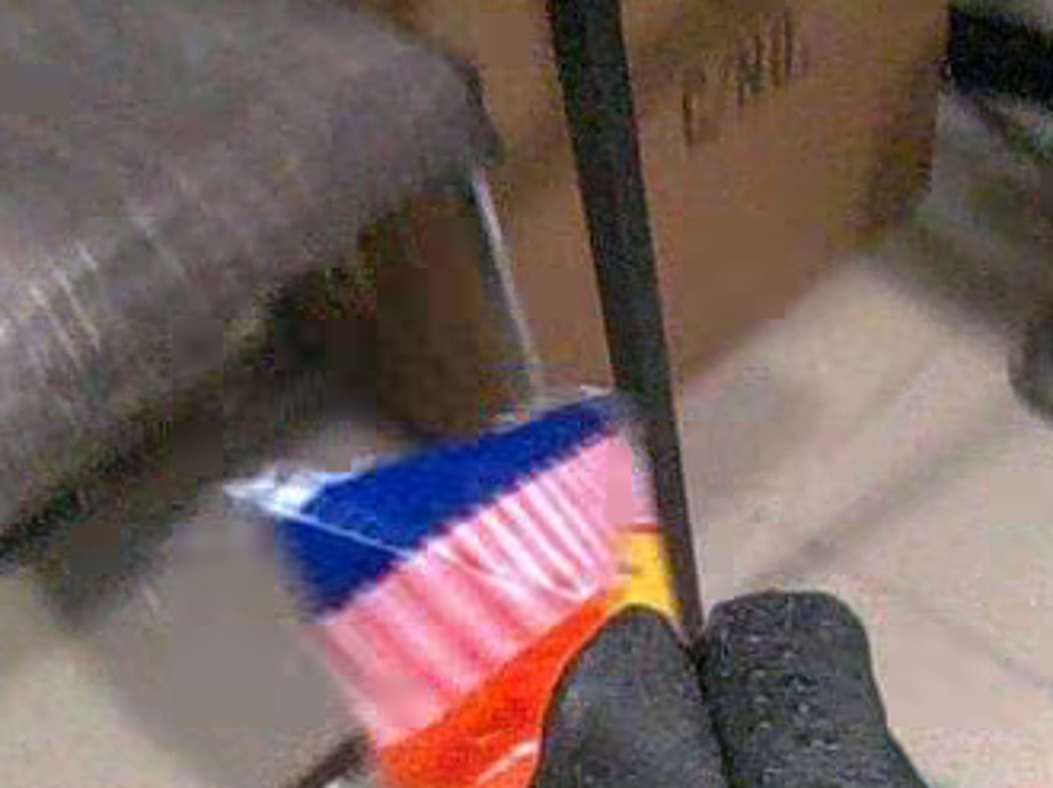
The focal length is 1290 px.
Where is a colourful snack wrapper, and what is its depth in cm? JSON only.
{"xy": [470, 607], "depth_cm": 11.5}
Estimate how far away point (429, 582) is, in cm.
11.3
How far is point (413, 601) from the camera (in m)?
0.113
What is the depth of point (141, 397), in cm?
60.1
